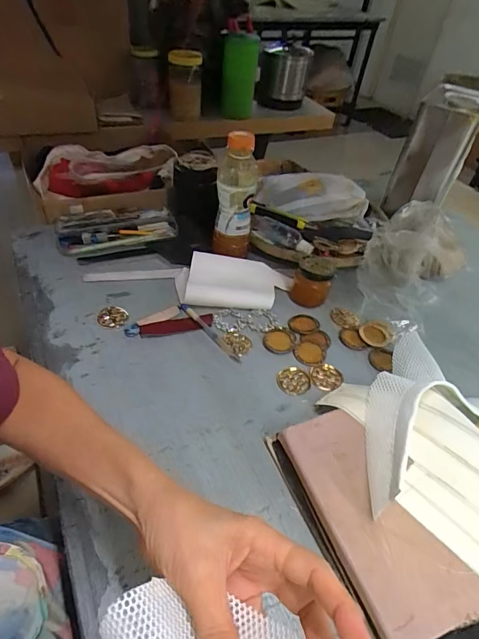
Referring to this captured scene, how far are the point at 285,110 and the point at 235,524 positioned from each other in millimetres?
1254

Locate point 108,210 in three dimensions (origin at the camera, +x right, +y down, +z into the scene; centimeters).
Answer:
(-25.6, -20.7, 76.6)

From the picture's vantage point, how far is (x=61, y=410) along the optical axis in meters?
0.32

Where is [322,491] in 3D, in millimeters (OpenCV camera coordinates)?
(83, 174, 373)

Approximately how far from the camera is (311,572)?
0.703ft

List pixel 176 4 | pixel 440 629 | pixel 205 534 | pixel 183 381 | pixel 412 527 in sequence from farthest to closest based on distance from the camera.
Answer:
1. pixel 176 4
2. pixel 183 381
3. pixel 412 527
4. pixel 440 629
5. pixel 205 534

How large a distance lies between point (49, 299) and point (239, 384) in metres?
0.33

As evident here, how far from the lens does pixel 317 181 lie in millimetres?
790

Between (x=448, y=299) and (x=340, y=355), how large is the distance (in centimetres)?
31.8

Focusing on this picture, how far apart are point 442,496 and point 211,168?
0.62 metres

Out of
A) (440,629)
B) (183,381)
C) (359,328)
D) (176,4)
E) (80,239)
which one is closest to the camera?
(440,629)

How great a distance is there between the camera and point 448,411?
443 mm

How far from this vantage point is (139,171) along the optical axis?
0.88 m

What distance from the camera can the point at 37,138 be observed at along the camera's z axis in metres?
1.10

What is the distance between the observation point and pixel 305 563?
0.714 feet

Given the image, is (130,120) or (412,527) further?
(130,120)

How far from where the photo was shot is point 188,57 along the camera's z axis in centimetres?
104.8

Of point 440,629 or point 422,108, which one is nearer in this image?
point 440,629

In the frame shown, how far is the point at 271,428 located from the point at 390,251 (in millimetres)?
414

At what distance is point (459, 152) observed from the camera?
715 mm

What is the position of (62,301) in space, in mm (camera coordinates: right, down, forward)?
(-282, -26, 604)

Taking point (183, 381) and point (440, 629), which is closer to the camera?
point (440, 629)

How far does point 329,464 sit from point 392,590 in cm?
12.2
